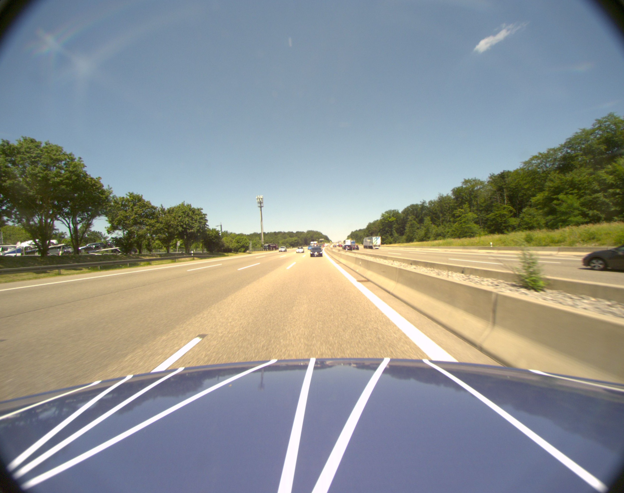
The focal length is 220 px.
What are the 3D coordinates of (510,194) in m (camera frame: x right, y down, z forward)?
(67.65, -18.77, 75.24)

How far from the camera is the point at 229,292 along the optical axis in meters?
8.29

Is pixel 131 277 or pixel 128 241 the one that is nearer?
pixel 131 277

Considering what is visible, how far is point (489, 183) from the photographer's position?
77924mm

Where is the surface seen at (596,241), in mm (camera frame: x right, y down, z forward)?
(28614, -721, 22148)

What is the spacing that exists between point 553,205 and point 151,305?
52.4m

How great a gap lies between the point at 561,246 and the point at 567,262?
12.8 m

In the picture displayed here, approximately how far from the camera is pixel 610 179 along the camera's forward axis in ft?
100

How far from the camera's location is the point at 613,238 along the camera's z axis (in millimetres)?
21292

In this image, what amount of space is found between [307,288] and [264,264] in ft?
40.9

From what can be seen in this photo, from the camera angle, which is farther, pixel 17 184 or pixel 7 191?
pixel 7 191

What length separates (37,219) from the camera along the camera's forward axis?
1994 centimetres

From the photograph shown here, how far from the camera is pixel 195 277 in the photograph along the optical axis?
41.5ft

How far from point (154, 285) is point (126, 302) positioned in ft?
11.8

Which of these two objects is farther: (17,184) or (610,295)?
(17,184)

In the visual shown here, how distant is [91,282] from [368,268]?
14539 millimetres

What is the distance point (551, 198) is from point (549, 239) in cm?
1672

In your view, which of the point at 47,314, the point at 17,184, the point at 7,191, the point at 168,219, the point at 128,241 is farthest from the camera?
the point at 168,219

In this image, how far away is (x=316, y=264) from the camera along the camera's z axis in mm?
19761

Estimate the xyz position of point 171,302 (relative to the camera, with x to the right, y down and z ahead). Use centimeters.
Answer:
(-445, 169, 686)

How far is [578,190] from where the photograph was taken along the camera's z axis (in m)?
33.7

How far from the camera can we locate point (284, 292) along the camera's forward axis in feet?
26.5

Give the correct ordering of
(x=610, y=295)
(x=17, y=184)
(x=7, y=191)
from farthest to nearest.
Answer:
(x=7, y=191), (x=17, y=184), (x=610, y=295)
